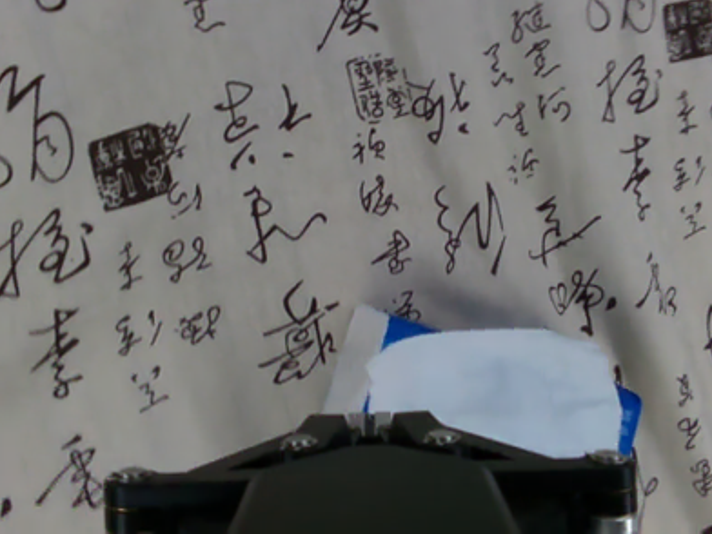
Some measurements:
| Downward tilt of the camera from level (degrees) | 72 |
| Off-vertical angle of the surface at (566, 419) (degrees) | 68 |
